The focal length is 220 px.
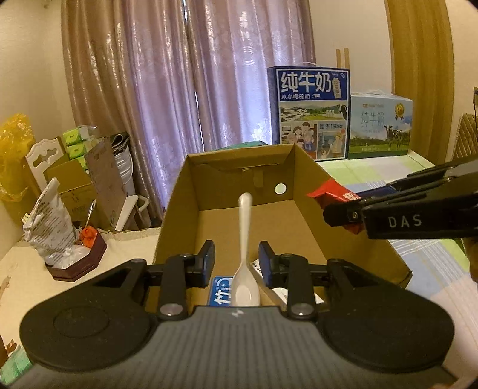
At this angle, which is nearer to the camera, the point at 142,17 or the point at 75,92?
the point at 142,17

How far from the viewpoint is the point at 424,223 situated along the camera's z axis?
71mm

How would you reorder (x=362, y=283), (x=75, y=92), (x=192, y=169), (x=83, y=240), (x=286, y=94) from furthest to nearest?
(x=75, y=92), (x=83, y=240), (x=286, y=94), (x=192, y=169), (x=362, y=283)

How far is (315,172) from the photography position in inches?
12.95

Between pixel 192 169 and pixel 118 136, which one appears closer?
pixel 192 169

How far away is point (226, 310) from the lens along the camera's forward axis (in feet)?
0.198

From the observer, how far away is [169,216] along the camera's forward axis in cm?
24.5

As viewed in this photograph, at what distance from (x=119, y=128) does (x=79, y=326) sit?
1683 millimetres

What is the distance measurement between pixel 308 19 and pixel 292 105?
1.157m

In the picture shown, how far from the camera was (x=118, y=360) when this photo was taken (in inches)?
1.38

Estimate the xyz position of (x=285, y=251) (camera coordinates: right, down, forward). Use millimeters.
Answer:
(77, 98, 345)

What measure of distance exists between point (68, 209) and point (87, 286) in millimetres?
1075

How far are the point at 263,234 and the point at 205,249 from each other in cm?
26.9

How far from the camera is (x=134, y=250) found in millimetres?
773

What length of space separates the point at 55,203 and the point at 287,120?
91.7 cm

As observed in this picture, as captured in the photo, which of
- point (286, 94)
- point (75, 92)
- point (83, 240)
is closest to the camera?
point (286, 94)

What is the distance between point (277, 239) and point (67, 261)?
77.1 centimetres

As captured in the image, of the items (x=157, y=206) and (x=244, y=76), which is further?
(x=157, y=206)

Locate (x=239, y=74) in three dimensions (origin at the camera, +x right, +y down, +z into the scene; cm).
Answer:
(1.4, -78.4, 135.9)

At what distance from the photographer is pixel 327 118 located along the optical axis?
1.865 ft

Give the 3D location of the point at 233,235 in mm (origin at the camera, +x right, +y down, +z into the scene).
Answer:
(-7, 80, 391)

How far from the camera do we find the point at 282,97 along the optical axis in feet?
1.752

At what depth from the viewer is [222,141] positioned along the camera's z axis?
1.546 meters
